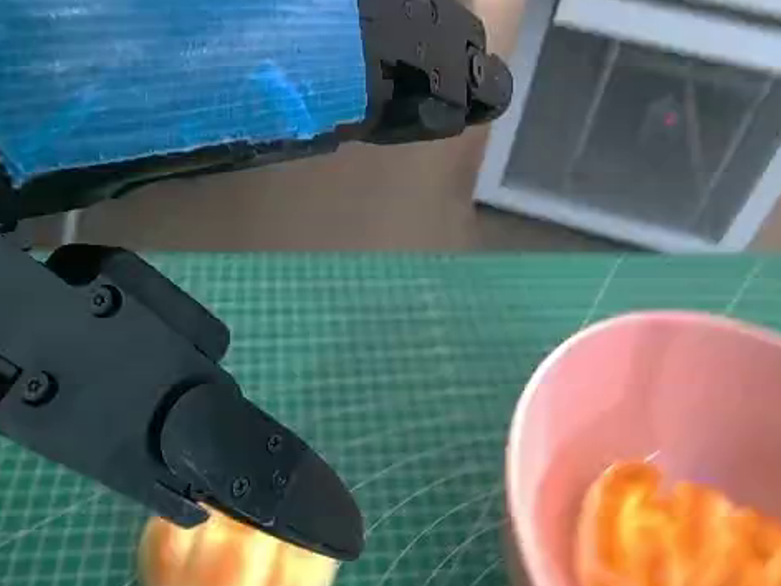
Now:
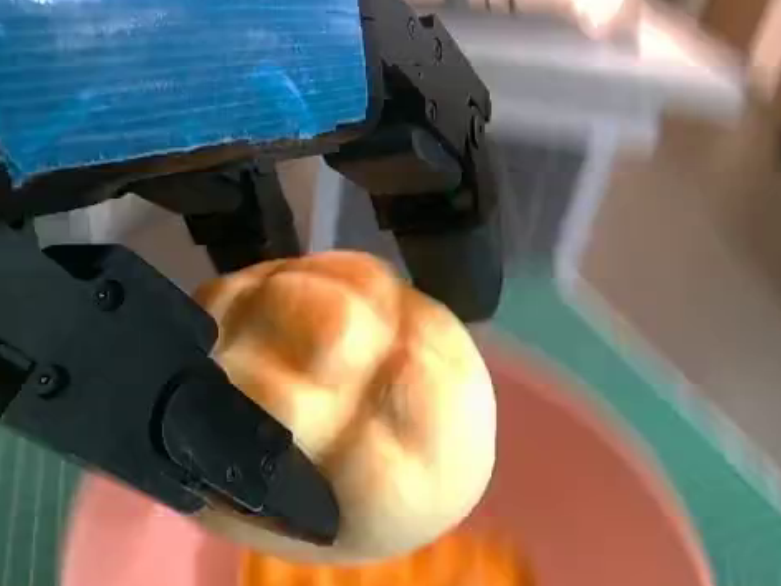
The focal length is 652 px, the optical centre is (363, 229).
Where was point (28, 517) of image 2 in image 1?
[362, 438]
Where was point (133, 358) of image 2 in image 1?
on the gripper
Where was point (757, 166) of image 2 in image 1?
out of view
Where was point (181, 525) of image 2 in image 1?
[539, 486]
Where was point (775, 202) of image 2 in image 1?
out of view
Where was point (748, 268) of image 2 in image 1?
out of view
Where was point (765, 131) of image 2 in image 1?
out of view
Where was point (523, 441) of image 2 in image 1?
out of view
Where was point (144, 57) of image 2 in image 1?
on the gripper
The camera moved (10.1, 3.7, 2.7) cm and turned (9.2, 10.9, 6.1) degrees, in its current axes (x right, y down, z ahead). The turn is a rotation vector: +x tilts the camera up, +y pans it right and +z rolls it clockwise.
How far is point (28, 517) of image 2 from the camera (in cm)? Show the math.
In image 1: (362, 438)
Lens distortion: small
Without the rotation = (362, 438) rotated by (-9.2, -10.9, -6.1) degrees = (262, 571)
Parallax in x = 262 − 28 = 234 px
Pixels from centre = 262 − 363 = -101 px
Depth = (focal length × move right − pixels from centre × move ahead) / parallax = (652 × 10.1 − (-101) × 2.7) / 234 = (6585.2 − (-272.7)) / 234 = 6857.9 / 234 = 29.3 cm
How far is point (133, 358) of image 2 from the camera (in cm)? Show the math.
In image 1: it moves with the camera, so can't triangulate
Depth ≈ 8.2 cm
